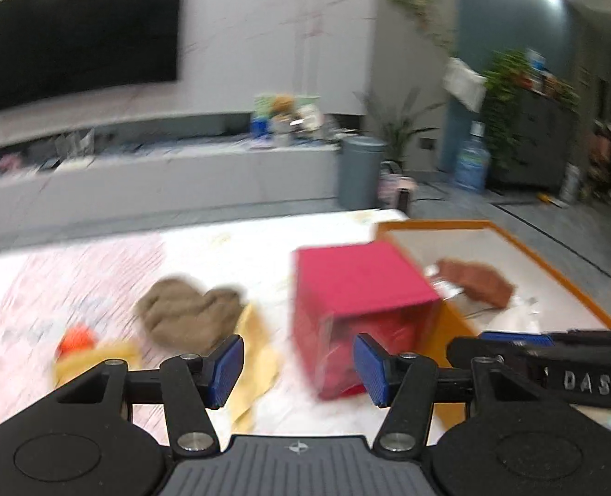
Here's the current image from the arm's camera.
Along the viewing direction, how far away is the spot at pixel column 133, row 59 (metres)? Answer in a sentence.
The depth is 1.38 metres.
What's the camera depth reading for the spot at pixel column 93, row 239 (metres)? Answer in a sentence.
It's 1.42 metres away.
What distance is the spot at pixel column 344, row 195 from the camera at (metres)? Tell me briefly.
Close to 1.87 metres.
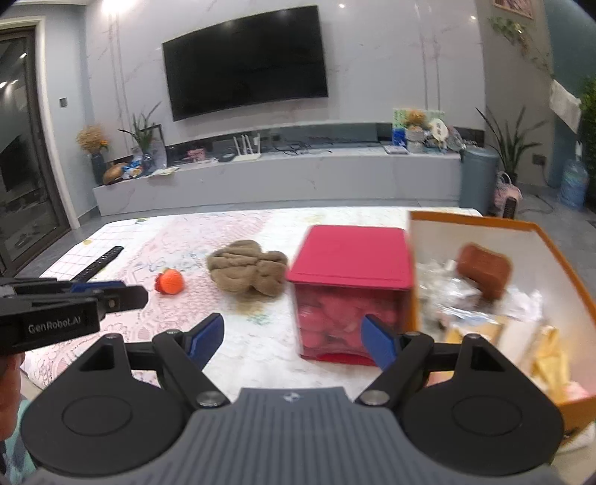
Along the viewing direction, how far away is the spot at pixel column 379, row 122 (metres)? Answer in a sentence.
The depth is 1.70 metres.
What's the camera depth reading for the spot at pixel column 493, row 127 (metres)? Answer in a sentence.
It's 1.49 metres away.
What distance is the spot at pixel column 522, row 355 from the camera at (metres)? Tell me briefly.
Close to 0.18 metres.
